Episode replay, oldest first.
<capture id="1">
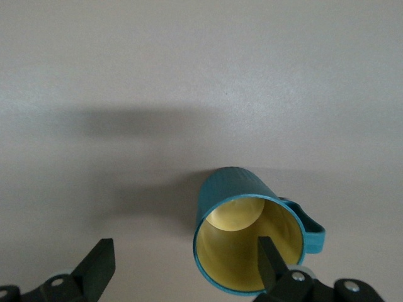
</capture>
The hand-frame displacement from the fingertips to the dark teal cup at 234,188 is 35 mm to the right, 28 mm up and 28 mm forward.
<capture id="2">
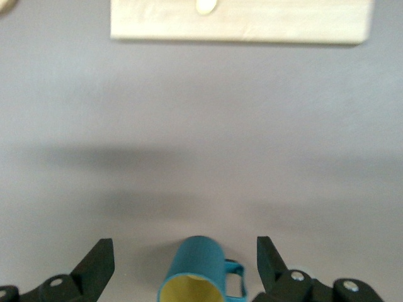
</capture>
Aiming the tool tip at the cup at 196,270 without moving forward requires 5 mm to the right and 88 mm down.
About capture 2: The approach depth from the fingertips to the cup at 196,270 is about 104 mm.
